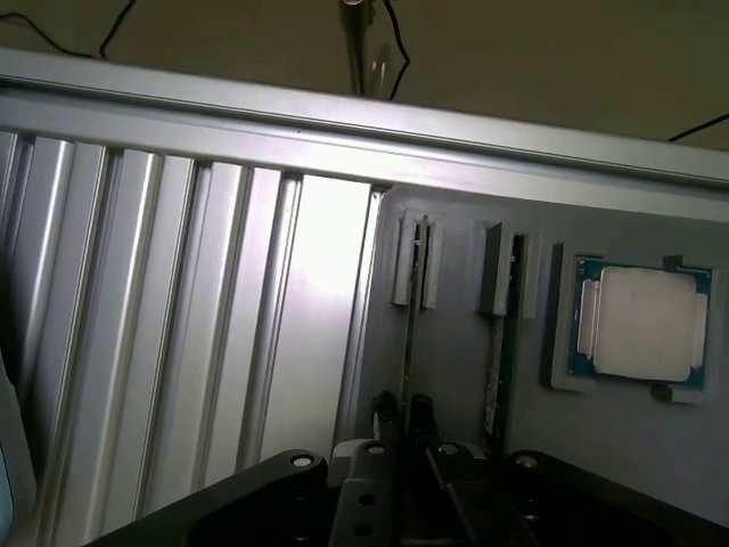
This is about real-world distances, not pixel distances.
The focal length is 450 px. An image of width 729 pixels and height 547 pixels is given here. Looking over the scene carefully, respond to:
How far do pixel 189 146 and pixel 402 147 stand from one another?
9.3cm

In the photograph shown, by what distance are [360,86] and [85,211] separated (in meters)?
0.418

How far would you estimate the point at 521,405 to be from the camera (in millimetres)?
181

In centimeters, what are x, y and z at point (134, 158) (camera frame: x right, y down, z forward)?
(-10.0, -5.2, 19.4)

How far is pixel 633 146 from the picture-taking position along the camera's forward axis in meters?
0.193

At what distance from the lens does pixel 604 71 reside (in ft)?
3.525

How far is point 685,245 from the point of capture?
0.183 m

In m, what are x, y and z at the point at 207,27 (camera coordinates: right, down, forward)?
(-0.380, -0.612, 1.083)

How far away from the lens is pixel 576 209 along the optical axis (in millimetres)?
186

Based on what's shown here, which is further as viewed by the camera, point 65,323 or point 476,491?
point 65,323

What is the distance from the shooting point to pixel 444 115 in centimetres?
19.4

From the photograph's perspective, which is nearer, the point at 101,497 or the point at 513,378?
the point at 513,378

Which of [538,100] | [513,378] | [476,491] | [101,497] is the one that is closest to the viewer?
[476,491]

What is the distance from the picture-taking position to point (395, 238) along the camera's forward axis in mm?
185

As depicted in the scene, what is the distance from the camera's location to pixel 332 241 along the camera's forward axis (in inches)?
7.62

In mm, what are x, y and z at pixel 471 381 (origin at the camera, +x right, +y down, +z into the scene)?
(44, 42, 182)

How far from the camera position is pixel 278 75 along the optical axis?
42.40 inches

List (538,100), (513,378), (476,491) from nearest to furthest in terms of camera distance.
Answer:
(476,491), (513,378), (538,100)

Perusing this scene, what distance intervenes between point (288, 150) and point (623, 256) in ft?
0.480

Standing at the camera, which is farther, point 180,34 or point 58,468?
point 180,34

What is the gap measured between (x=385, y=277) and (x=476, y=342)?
4.6 centimetres

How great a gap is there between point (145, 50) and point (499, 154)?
1177mm

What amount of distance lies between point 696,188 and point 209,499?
0.224m
